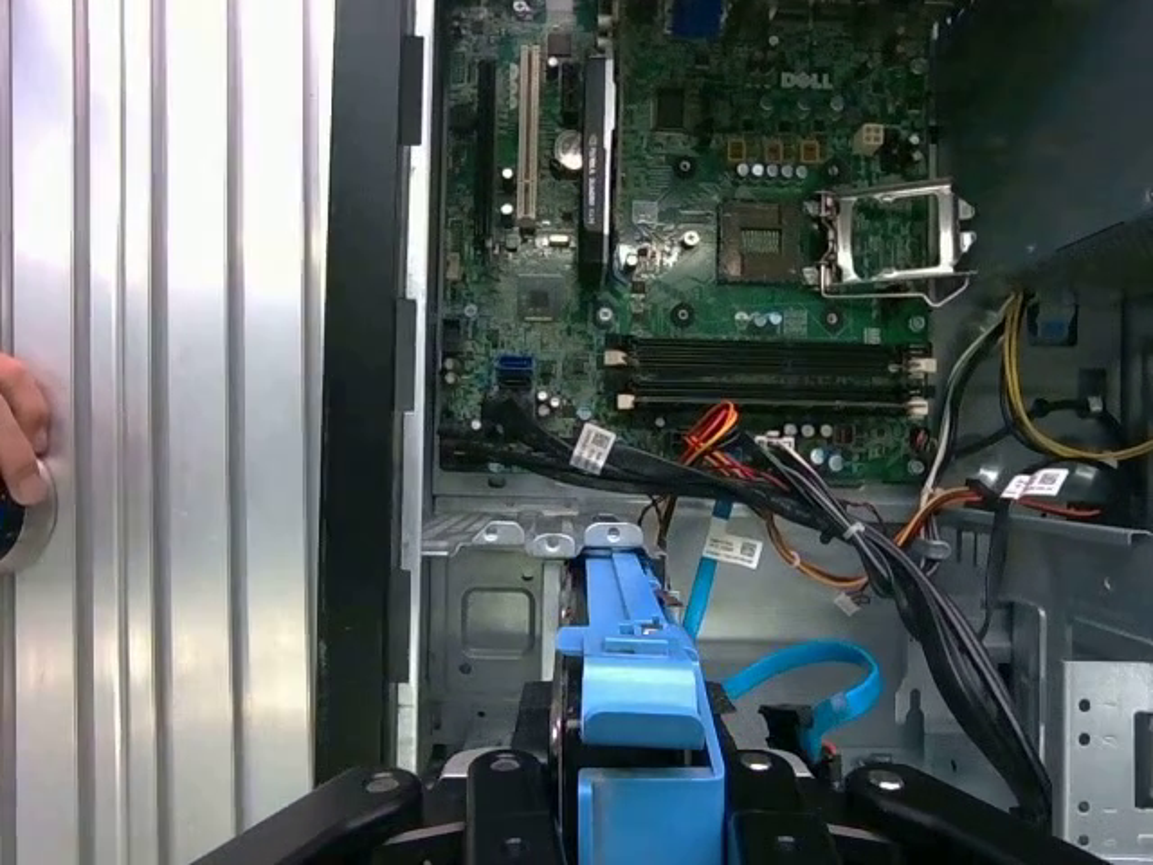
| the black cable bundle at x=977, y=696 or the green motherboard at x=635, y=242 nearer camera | the black cable bundle |
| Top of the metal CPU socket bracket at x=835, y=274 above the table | 1.4 inches |
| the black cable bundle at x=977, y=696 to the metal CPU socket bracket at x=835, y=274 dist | 7.9 inches |
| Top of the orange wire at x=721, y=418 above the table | 3.1 inches |
